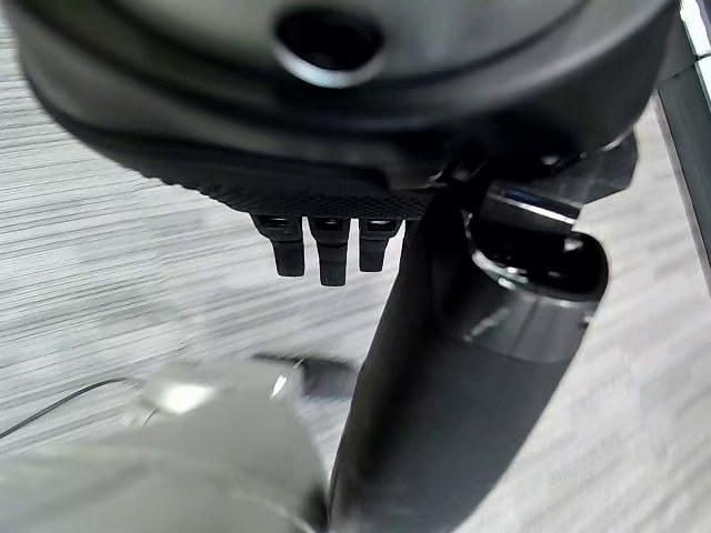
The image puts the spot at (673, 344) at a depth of 38.4 inches.
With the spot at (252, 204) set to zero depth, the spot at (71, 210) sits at 16.4 inches.
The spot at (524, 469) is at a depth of 29.4 inches.
